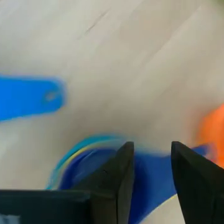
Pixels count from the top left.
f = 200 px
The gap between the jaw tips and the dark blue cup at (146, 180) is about 3 inches.
